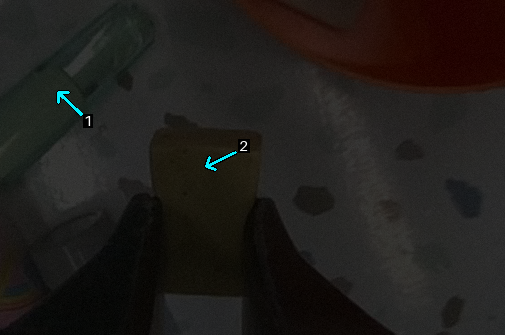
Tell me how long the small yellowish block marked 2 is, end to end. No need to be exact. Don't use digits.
Three centimetres.
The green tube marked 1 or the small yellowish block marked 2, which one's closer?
The small yellowish block.
